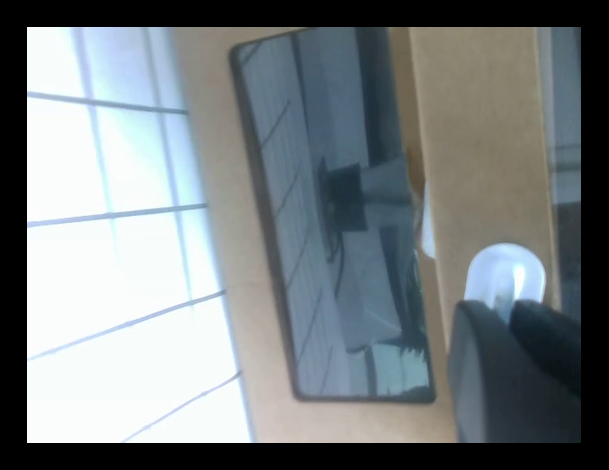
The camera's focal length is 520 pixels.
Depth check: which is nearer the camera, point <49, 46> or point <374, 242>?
point <49, 46>

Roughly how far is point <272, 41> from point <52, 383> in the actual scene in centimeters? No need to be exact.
approx. 18 cm

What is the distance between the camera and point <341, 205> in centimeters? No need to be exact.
approx. 25 cm

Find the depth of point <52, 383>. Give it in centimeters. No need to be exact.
approx. 20 cm

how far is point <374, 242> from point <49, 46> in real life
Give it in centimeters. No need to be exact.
approx. 16 cm

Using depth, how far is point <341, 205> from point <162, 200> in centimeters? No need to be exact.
approx. 9 cm

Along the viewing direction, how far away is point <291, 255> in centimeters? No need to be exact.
approx. 26 cm

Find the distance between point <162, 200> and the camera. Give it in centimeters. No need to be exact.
approx. 26 cm

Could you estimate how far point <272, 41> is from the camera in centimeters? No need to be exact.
approx. 25 cm

